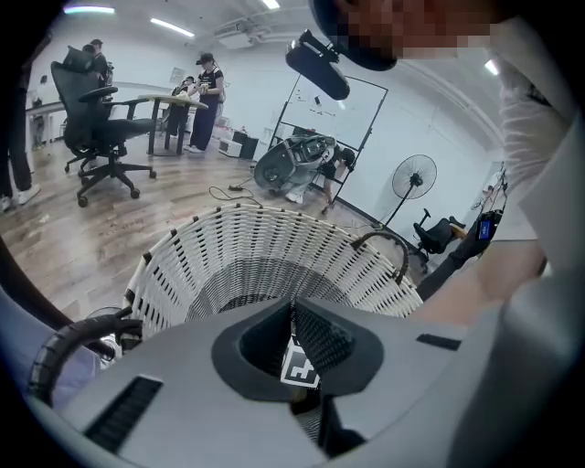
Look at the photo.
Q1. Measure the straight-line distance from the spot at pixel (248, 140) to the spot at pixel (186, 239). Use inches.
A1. About 116.0 in, straight-line.

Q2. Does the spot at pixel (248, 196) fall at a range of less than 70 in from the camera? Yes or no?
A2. yes

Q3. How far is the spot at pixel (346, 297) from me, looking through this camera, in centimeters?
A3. It's about 30.9 cm away.

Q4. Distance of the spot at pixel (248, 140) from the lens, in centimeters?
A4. Around 236.9 cm.

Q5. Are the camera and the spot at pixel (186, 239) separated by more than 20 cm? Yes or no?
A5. no

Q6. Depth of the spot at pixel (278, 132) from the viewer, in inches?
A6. 89.3 in, roughly.

